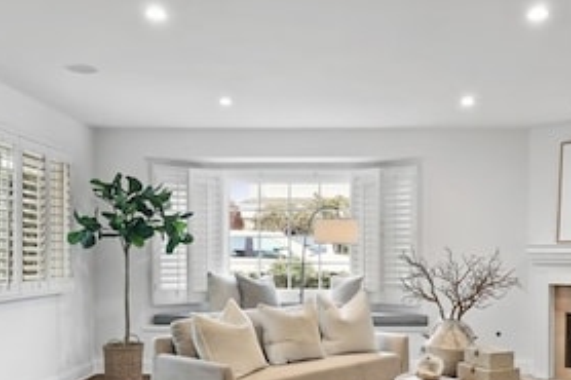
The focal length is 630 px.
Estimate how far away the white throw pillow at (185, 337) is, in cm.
420.3
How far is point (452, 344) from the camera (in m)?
3.76
